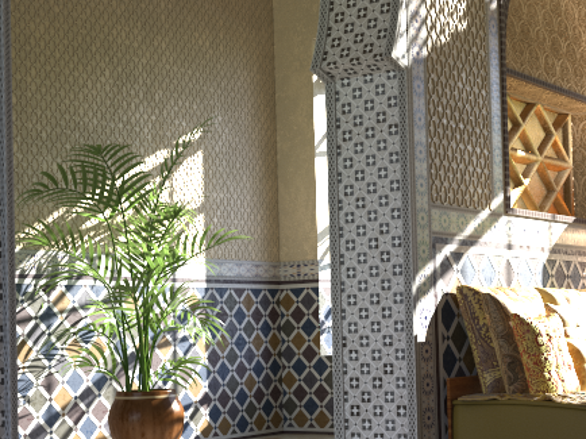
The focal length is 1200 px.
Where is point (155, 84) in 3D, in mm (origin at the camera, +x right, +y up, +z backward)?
(-1532, 1518, -13856)

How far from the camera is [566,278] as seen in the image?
10359mm

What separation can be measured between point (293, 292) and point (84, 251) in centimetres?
382

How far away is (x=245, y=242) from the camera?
1486 cm

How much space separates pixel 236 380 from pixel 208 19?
4.35 m

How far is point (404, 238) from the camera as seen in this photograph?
27.3 feet

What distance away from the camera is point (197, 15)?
14.5 metres

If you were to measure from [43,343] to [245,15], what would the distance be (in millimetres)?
5368

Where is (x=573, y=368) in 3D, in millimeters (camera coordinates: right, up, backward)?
(2046, -1084, -8559)

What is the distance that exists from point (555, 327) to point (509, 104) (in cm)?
250

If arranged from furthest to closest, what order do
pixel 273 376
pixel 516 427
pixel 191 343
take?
1. pixel 273 376
2. pixel 191 343
3. pixel 516 427

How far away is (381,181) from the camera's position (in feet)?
27.8

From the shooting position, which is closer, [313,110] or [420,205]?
[420,205]

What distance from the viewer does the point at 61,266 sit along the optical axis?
12521 mm

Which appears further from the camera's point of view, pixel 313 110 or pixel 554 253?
pixel 313 110

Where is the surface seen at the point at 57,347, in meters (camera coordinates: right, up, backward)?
(-2.38, -1.31, -12.39)

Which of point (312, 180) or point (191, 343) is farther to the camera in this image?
point (312, 180)

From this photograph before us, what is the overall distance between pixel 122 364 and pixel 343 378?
404 cm

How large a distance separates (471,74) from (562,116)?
2.25 meters

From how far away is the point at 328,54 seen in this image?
341 inches

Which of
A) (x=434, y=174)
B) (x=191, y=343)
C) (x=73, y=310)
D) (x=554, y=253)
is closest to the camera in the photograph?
(x=434, y=174)

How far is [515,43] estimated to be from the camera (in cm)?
985

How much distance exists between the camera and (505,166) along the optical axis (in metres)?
9.55
